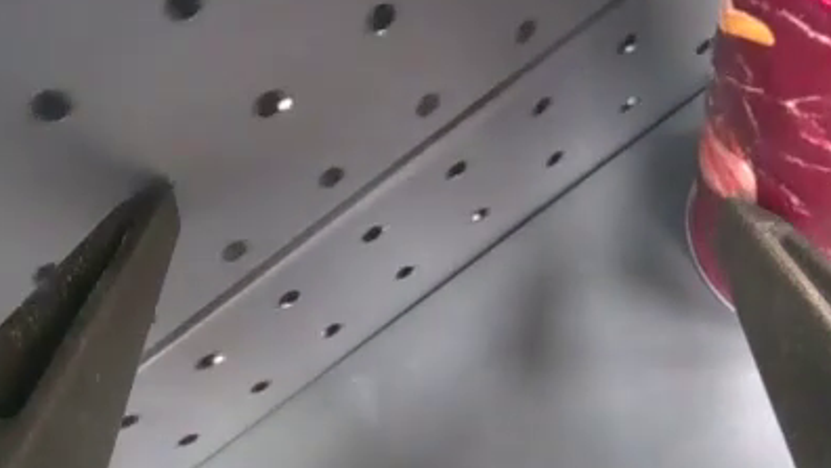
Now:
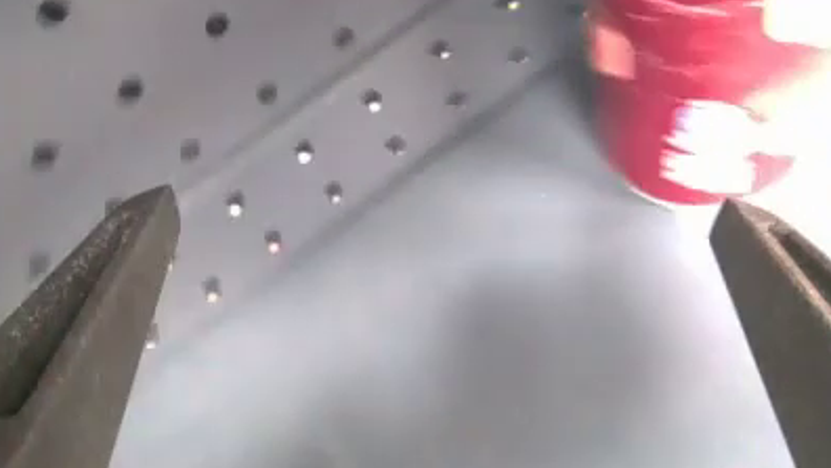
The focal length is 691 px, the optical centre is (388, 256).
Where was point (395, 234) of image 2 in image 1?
[478, 324]
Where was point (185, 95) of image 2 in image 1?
[231, 189]
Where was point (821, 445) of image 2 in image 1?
on the gripper
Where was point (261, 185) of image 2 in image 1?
[321, 279]
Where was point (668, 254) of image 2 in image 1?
out of view
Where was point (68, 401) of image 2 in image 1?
on the gripper
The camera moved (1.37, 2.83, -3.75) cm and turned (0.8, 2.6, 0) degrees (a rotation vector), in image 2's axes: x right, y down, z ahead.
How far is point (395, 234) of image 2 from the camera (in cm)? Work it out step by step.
Match in image 1: (478, 324)
Lens distortion: small
Corrected for the turn = (478, 324) rotated by (-0.8, -2.6, 0) degrees = (446, 333)
Disparity in y = 333 − 234 = 99 px
Pixels from centre = 333 − 256 = 77 px
Depth = (focal length × move down − pixels from centre × move ahead) ÷ disparity = (691 × 2.83 − 77 × (-3.75)) ÷ 99 = (1955.53 − (-288.75)) ÷ 99 = 2244.28 ÷ 99 = 22.7 cm
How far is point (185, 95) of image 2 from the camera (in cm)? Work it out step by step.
Match in image 1: (231, 189)
Lens distortion: small
Corrected for the turn = (231, 189) rotated by (-0.8, -2.6, 0) degrees = (198, 198)
Disparity in y = 198 − 95 = 103 px
Pixels from centre = 198 − 256 = -58 px
Depth = (focal length × move down − pixels from centre × move ahead) ÷ disparity = (691 × 2.83 − (-58) × (-3.75)) ÷ 103 = (1955.53 − 217.5) ÷ 103 = 1738.03 ÷ 103 = 16.9 cm
